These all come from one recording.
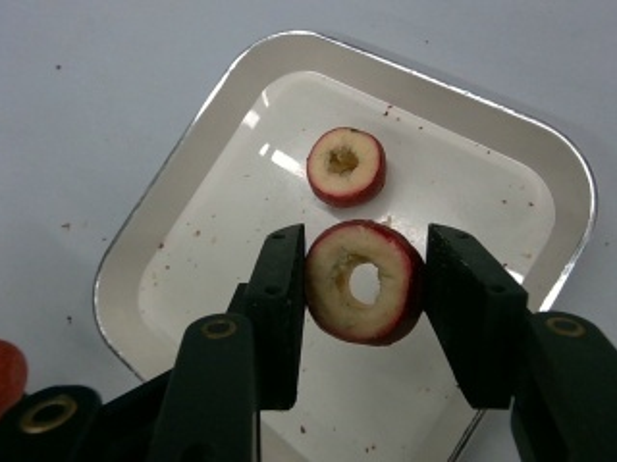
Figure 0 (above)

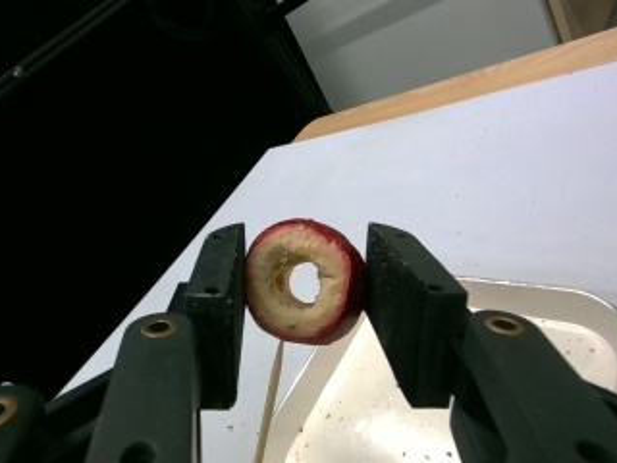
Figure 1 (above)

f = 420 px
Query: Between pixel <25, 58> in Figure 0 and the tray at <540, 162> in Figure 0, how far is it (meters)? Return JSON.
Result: {"estimate_m": 0.291}
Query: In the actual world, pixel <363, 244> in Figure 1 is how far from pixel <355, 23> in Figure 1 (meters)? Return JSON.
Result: {"estimate_m": 1.541}
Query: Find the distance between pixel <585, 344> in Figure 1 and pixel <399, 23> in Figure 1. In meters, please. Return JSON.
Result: {"estimate_m": 1.584}
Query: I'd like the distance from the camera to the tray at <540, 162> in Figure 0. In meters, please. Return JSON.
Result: {"estimate_m": 0.138}
